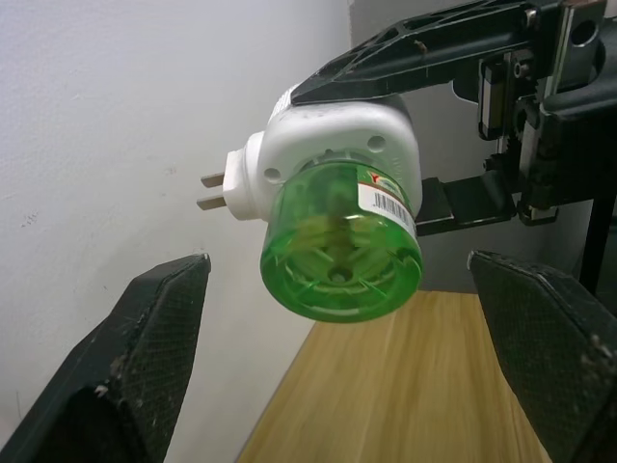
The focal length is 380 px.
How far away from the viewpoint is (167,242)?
0.906 feet

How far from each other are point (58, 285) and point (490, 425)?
343 millimetres

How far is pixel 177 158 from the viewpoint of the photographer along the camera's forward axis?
289mm

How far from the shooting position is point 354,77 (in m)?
0.105

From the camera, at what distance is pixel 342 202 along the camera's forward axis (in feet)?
0.304

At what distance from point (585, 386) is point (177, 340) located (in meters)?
0.074

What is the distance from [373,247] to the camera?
0.093 metres

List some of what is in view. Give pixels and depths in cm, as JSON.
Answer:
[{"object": "green liquid bottle", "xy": [340, 245], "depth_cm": 9.4}, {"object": "mosquito repellent heater", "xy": [336, 145], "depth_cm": 10.7}]

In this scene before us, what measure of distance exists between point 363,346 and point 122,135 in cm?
33.6

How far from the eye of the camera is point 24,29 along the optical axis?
0.186 m

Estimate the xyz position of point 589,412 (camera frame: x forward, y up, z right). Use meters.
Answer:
(0.061, -0.029, 0.046)

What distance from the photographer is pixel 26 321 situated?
18.6 cm

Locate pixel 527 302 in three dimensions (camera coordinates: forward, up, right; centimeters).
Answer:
(7.7, -1.5, 4.5)

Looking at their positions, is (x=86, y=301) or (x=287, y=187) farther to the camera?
(x=86, y=301)

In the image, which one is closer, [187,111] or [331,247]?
[331,247]

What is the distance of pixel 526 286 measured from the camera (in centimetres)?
7.8

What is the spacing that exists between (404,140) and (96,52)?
0.208 metres

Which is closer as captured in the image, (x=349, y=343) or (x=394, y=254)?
(x=394, y=254)
